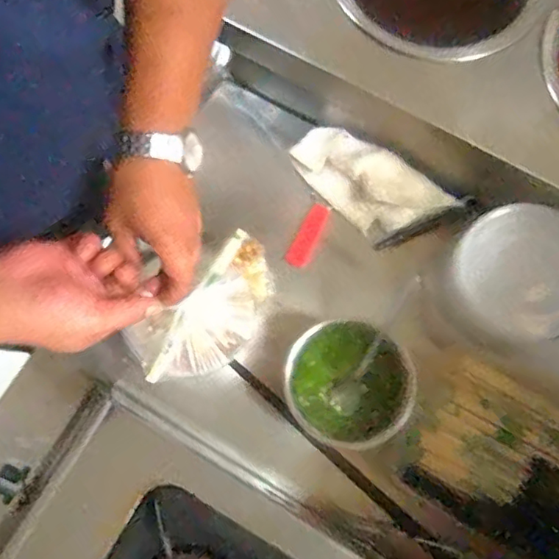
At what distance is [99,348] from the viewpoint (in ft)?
2.17

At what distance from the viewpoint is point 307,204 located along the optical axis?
0.71 meters

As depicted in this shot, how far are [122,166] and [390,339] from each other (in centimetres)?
33.6

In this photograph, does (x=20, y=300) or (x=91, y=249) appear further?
(x=91, y=249)

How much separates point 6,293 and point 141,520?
26.1 cm

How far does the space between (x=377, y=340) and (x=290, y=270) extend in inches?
5.48

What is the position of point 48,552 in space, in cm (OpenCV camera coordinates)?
(-23.6, 27.9, 57.9)

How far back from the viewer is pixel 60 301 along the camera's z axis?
1.334ft

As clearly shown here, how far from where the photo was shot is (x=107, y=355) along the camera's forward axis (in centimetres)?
66.1

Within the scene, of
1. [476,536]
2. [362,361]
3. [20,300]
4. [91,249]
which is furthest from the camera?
[362,361]

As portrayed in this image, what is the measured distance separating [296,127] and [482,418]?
416mm

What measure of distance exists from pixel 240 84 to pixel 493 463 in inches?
21.73

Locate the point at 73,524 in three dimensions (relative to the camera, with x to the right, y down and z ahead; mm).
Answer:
(-220, 261, 603)

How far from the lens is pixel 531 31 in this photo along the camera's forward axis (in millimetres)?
606

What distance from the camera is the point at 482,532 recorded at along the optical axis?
550 mm

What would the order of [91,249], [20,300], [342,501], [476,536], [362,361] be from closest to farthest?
[20,300]
[91,249]
[476,536]
[362,361]
[342,501]

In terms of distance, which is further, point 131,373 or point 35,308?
point 131,373

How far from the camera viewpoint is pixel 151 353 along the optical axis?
0.59 meters

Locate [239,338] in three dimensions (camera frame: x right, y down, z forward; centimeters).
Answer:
(-4.3, 6.3, 60.2)

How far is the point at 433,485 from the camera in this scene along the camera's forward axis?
22.56 inches

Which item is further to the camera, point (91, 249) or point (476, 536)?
point (476, 536)

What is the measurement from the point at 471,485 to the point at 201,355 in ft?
1.01

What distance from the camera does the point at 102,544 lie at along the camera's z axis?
23.83 inches
